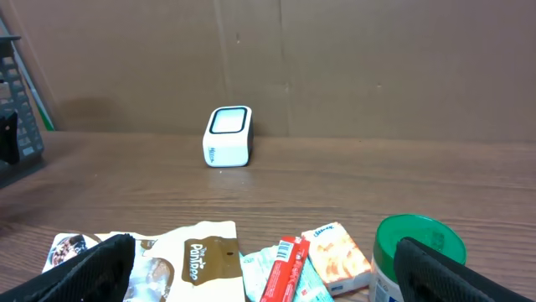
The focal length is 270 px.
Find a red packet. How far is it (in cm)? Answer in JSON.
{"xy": [293, 248], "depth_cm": 29.4}
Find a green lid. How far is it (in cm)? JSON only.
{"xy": [417, 226], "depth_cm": 23.1}
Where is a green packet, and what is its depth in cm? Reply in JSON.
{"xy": [255, 262], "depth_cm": 29.5}
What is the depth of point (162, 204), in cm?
45.0
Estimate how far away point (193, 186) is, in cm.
49.1
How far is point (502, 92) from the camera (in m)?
0.489
